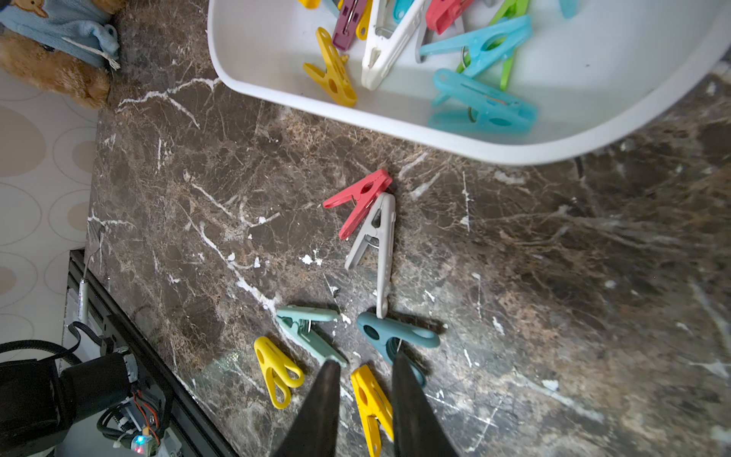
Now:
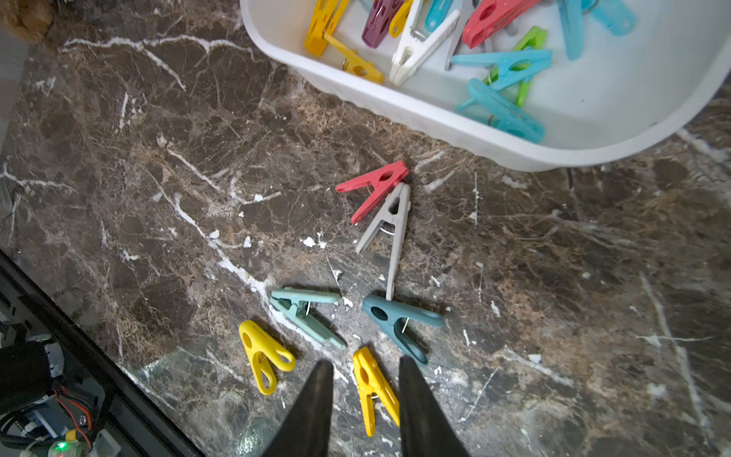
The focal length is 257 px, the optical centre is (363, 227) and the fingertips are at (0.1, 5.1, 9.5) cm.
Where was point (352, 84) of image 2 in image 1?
[316, 110]
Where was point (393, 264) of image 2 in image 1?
[380, 280]
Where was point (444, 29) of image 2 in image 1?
[410, 19]
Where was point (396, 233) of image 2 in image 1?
[381, 247]
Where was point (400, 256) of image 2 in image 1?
[390, 271]
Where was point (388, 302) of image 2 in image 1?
[379, 320]
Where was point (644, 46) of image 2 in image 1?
out of view
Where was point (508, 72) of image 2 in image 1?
[481, 53]
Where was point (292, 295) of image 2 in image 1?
[292, 313]
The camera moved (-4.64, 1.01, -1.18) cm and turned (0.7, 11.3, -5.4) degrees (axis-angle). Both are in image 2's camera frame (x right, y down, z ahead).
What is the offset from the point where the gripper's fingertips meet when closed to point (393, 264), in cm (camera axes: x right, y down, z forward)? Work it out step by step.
Match in image 1: (380, 280)
Lens distortion: small
Without the rotation = (380, 280) rotated by (-0.7, -11.3, 5.4) degrees = (324, 283)
Shift in x = 324 - 393 = -69 px
Pixels from centre = 324 - 363 = -39 px
Depth = (focal length × move right - pixels from centre × move ahead) / shift = (257 × (-4.64) - (-39) × (-1.18)) / (-69) = (-1192.48 - 46.02) / (-69) = -1238.5 / (-69) = 17.9 cm
Right of the camera ≈ 2.0 cm
Down from the camera ≈ 2.4 cm
From the fingertips = (right, down, depth) - fingertips = (2.0, 2.4, 17.9) - (0.1, 5.1, 9.5) = (1.9, -2.7, 8.4) cm
Between the fingers? no
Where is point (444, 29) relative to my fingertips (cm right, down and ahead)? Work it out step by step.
Match in image 1: (410, 19)
Lens distortion: small
Without the rotation = (410, 19) rotated by (-0.7, -11.3, 5.4) degrees = (377, 32)
Shift in x = 377 - 444 = -67 px
Pixels from centre = 377 - 363 = 14 px
Depth = (focal length × move right - pixels from centre × move ahead) / shift = (257 × (-4.64) - 14 × (-1.18)) / (-67) = (-1192.48 - (-16.52)) / (-67) = -1175.96 / (-67) = 17.6 cm
Right of the camera ≈ 5.5 cm
Down from the camera ≈ -12.7 cm
From the fingertips = (right, down, depth) - fingertips = (5.5, -12.7, 17.6) - (0.1, 5.1, 9.5) = (5.4, -17.8, 8.1) cm
Between the fingers? no
